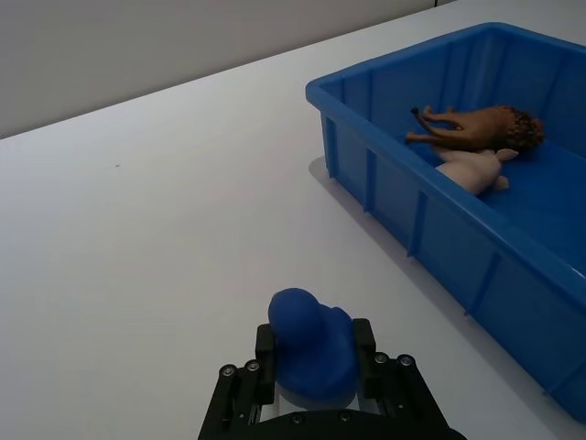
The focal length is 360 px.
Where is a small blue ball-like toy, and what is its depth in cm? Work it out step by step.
Position in the image: (316, 353)
Edges: (306, 291), (320, 399)
Size in pixels = √((320 - 306)² + (399 - 291)²) = 109 px
Actual size ≈ 4.7 cm
Depth = focal length × actual size / size in pixels = 360 × 4.7 / 109 = 15.5 cm
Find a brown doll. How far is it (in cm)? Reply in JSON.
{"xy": [497, 127], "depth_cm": 24.3}
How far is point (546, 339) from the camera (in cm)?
14.2
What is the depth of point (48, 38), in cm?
36.5
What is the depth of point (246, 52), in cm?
46.5
